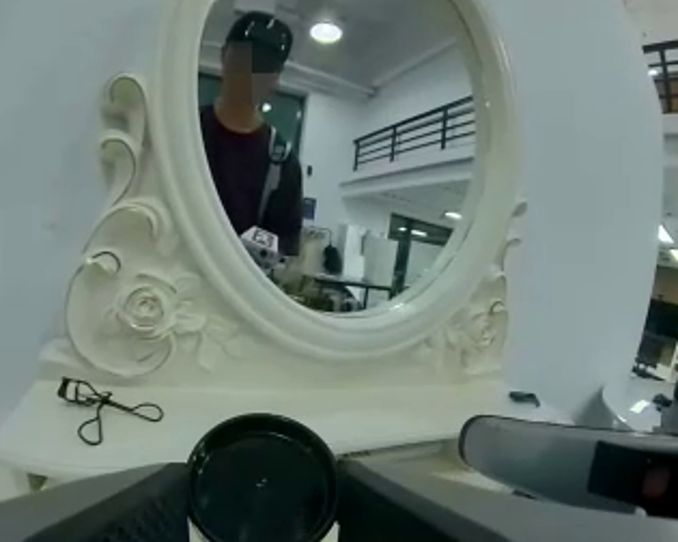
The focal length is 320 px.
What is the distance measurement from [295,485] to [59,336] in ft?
1.133

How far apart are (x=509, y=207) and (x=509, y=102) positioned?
175 mm

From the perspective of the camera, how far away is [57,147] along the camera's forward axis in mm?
256

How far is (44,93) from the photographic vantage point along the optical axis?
9.44 inches

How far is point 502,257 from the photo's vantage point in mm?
554

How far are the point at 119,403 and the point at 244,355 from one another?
151 mm

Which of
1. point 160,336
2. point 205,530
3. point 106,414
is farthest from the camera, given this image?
point 160,336

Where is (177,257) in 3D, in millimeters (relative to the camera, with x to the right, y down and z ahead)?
(-163, -17, 307)

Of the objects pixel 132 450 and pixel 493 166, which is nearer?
pixel 132 450

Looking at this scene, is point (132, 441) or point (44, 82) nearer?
point (132, 441)

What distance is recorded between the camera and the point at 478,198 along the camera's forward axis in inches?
21.57

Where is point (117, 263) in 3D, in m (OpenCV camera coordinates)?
(-0.217, -0.012, 0.276)

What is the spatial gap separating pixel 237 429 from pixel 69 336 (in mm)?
283

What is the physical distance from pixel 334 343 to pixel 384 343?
0.076 metres

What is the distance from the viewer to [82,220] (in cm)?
27.8

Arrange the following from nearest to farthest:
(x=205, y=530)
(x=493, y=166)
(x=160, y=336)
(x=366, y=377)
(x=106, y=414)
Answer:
(x=205, y=530) → (x=106, y=414) → (x=160, y=336) → (x=366, y=377) → (x=493, y=166)

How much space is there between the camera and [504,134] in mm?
528

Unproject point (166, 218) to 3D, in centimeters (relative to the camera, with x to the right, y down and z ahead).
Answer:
(-16.6, -5.6, 29.0)

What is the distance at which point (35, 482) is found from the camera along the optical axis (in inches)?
6.38

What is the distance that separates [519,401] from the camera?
521 mm

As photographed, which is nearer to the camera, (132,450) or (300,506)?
(300,506)

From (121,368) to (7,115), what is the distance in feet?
1.022

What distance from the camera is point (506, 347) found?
61.2cm
